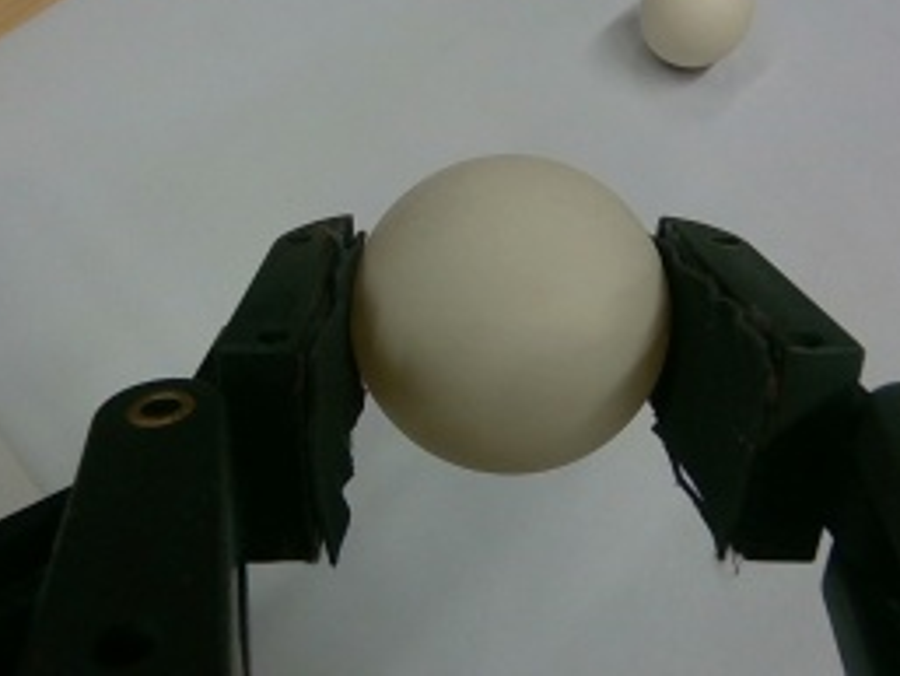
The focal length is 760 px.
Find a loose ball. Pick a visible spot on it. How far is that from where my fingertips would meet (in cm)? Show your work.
Where the fingertips would meet: pixel (499, 306), depth ≈ 11.4 cm
Loose ball: pixel (695, 8), depth ≈ 26.4 cm
Ahead = object depth - fingertip depth = 26.4 - 11.4 = 15.0 cm
Right of the fingertips ≈ 8.1 cm
Down from the fingertips ≈ -9.4 cm
Straight-line distance = √(ahead² + right² + down²) = √(15.0² + 8.1² + (-9.4)²) = 19.5 cm
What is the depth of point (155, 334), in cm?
25.0
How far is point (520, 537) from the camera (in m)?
0.216
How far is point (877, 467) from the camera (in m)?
0.065
